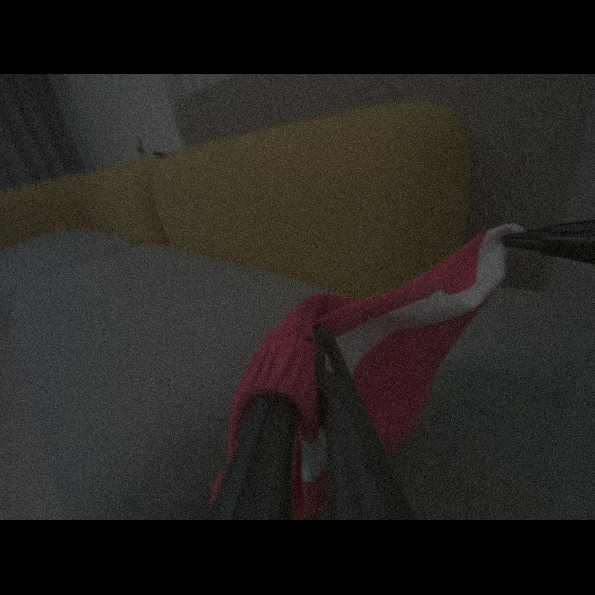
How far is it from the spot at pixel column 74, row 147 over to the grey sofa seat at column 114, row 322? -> 116.1 inches
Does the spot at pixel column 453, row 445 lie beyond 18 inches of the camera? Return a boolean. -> false
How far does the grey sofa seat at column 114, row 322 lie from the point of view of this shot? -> 24.6 inches
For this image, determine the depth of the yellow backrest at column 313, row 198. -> 26.1 inches
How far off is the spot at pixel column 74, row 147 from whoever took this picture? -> 106.2 inches
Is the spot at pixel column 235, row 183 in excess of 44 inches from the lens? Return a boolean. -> false
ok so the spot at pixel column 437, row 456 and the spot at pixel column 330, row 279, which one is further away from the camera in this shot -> the spot at pixel column 330, row 279
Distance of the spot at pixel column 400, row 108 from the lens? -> 22.4 inches
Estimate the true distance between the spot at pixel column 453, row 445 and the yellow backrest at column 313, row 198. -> 21.3 inches
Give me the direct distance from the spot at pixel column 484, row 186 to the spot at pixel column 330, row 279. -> 16.6 inches
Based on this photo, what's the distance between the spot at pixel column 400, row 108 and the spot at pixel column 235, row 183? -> 17.8 inches
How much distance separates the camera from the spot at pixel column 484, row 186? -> 27.4 inches
